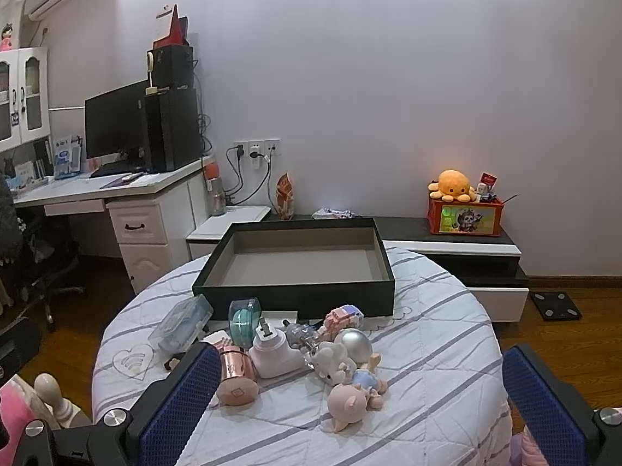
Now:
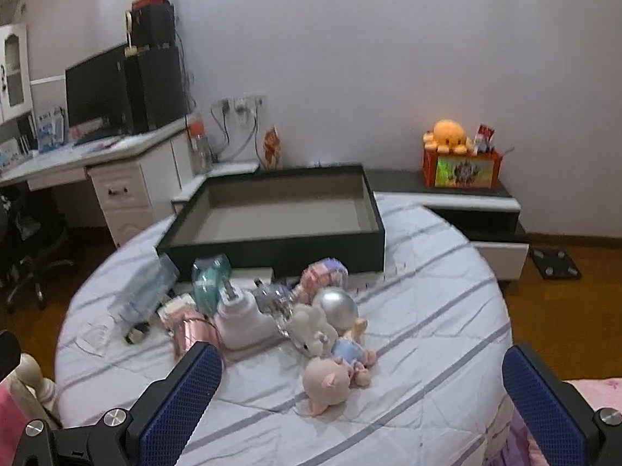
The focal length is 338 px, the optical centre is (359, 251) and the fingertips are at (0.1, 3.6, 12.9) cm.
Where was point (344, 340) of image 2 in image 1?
[361, 371]
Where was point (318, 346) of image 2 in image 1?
[341, 375]
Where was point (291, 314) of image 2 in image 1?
[317, 349]
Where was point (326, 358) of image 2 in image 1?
[347, 385]
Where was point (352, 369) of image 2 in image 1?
[368, 394]
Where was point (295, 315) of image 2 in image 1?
[320, 350]
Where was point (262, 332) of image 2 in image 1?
[292, 364]
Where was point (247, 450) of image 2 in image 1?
[279, 459]
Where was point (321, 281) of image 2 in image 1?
[341, 323]
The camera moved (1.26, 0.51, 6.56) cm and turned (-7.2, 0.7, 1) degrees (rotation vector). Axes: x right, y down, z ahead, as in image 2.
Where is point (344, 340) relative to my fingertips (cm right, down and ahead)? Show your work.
Match in image 1: (361, 371)
Lens distortion: small
Corrected for the turn = (361, 371) rotated by (7.2, -0.7, -1) degrees = (359, 325)
Disparity in x = 359 - 344 = 15 px
Pixels from centre = 359 - 359 = 0 px
Depth = (focal length × move right - pixels from centre × move ahead) / disparity = (338 × 1.26 - 0 × 6.56) / 15 = (425.88 - 0) / 15 = 425.88 / 15 = 28.4 cm
Right of the camera ≈ -1.3 cm
Down from the camera ≈ 7.7 cm
From the fingertips = (right, down, depth) - fingertips = (-1.3, 7.7, 28.4) - (0.1, 3.6, 12.9) = (-1.4, 4.1, 15.5) cm
Would the fingertips close on that exact spot? no
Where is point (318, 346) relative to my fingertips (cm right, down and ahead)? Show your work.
Match in image 1: (341, 375)
Lens distortion: small
Corrected for the turn = (341, 375) rotated by (7.2, -0.7, -1) degrees = (339, 329)
Disparity in x = 339 - 318 = 21 px
Pixels from centre = 339 - 359 = -20 px
Depth = (focal length × move right - pixels from centre × move ahead) / disparity = (338 × 1.26 - (-20) × 6.56) / 21 = (425.88 - (-131.2)) / 21 = 557.08 / 21 = 26.5 cm
Right of the camera ≈ -3.4 cm
Down from the camera ≈ 7.7 cm
From the fingertips = (right, down, depth) - fingertips = (-3.4, 7.7, 26.5) - (0.1, 3.6, 12.9) = (-3.5, 4.1, 13.6) cm
Would the fingertips close on that exact spot? no
